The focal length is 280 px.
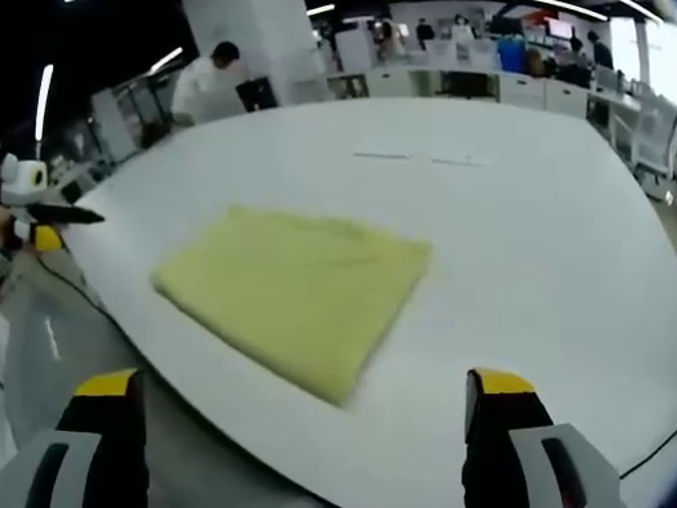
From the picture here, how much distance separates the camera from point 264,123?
1.123 meters

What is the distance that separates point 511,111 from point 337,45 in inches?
79.86

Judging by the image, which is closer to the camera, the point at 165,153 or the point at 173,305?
the point at 173,305

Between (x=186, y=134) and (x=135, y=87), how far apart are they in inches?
250.49

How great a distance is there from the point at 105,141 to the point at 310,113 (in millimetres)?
6957

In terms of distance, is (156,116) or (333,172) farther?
(156,116)

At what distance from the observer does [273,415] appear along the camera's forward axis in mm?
220

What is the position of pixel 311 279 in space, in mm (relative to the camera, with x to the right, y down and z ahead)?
(-32, 32, 342)

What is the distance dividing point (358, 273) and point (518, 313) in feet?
0.630

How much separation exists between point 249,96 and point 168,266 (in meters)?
2.410

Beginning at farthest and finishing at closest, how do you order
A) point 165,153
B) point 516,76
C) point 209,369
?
point 516,76 > point 165,153 > point 209,369

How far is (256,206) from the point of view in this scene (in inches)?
20.56

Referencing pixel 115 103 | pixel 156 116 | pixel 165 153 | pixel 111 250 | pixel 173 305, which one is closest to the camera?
pixel 173 305

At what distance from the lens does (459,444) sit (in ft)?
0.568

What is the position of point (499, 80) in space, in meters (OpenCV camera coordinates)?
(1.329, -1.346, 1.659)

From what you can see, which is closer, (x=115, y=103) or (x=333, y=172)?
(x=333, y=172)

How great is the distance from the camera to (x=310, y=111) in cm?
110.6

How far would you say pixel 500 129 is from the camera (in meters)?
0.628

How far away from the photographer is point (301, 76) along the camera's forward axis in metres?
2.637

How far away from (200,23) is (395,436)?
12.881 feet

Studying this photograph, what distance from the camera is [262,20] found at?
2129 mm

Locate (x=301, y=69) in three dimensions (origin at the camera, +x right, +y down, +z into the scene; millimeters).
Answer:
(-347, -1999, 2575)

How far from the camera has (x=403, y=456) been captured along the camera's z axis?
0.177 meters
